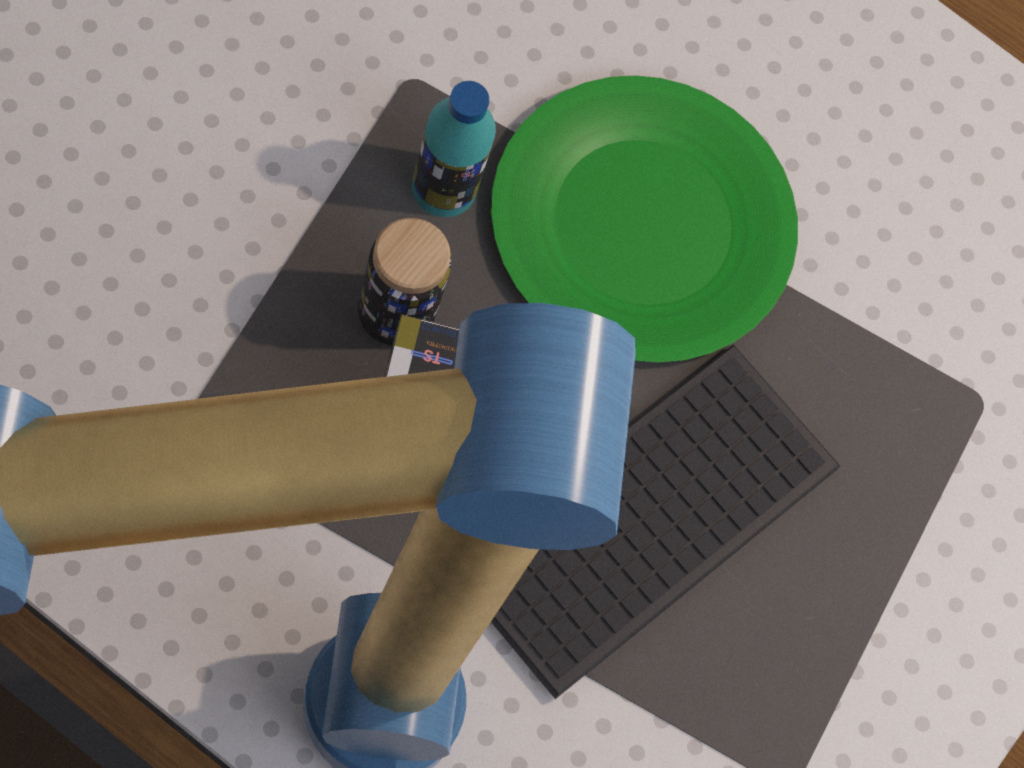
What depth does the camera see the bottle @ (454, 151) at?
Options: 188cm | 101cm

188cm

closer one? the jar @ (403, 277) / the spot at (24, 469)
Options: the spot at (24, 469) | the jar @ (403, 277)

the spot at (24, 469)

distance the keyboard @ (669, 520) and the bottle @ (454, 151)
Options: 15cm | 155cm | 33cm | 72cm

33cm

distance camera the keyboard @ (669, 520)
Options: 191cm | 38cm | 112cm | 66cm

191cm

